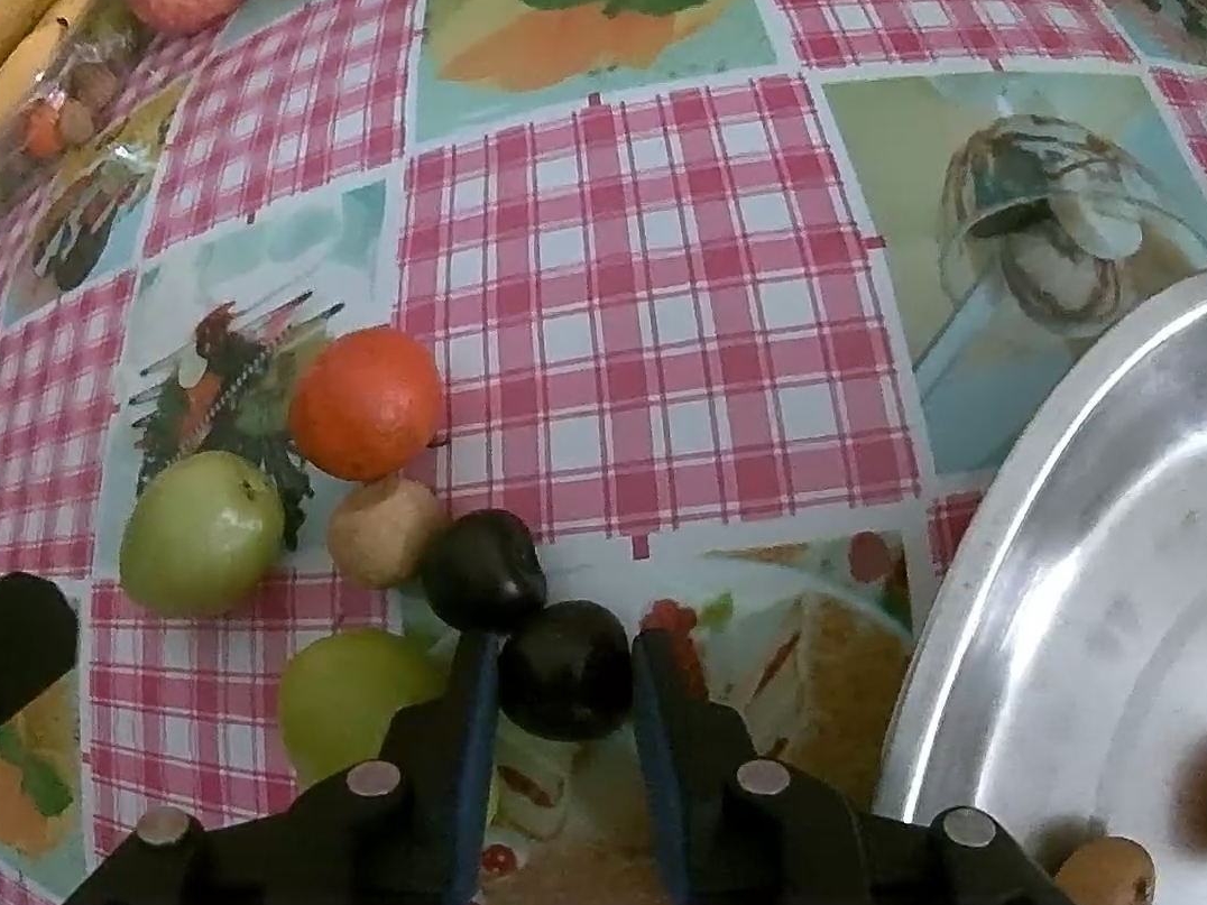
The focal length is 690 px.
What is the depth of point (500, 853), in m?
0.14
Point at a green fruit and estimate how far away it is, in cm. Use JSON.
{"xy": [208, 529], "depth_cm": 14.3}
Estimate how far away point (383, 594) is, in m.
0.16
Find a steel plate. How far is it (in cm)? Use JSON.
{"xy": [1123, 625], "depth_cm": 10.7}
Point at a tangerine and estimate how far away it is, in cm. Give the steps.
Location: (364, 413)
Edges: (317, 466), (420, 344)
Span in the image = sqrt((420 - 317)^2 + (466 - 344)^2) = 160 px
Real span: about 3.6 cm
Distance from the camera = focal length * real span / span in the image = 690 * 3.6 / 160 = 15.5 cm
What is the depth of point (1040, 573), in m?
0.11
